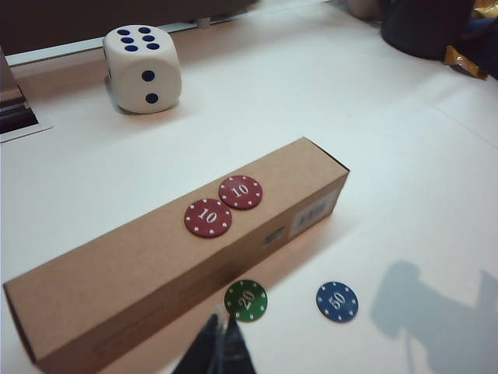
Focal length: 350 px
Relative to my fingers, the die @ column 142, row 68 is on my left.
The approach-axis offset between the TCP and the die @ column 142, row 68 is 14.5 in.
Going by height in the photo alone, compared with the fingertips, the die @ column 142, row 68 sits higher.
